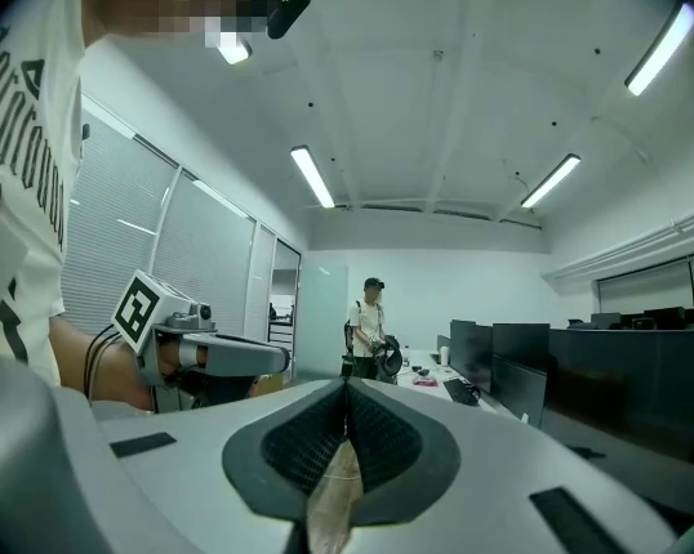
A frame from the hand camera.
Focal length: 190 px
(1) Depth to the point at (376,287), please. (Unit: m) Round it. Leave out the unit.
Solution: 2.2
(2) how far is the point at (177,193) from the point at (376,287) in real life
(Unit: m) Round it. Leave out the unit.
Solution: 2.2
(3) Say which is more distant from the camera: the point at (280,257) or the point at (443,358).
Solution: point at (280,257)
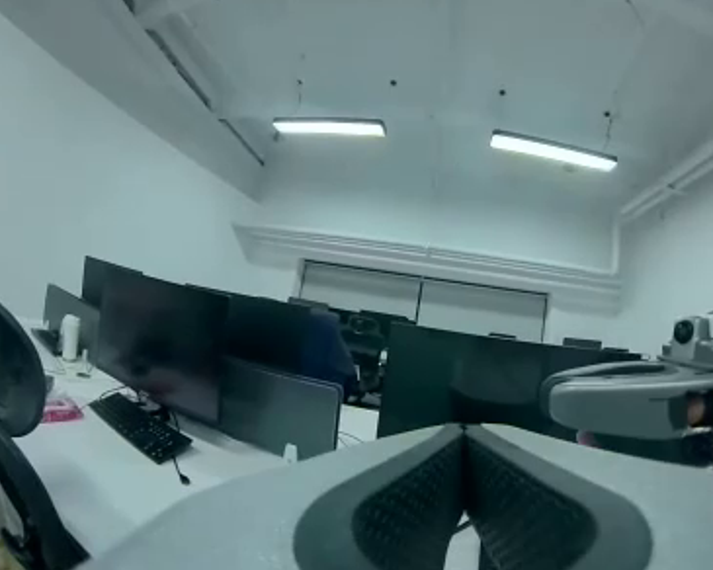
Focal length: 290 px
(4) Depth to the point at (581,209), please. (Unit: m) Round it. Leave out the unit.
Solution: 3.0
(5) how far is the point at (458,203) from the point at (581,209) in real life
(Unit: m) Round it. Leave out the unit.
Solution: 1.7
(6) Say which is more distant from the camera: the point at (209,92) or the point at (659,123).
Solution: point at (209,92)
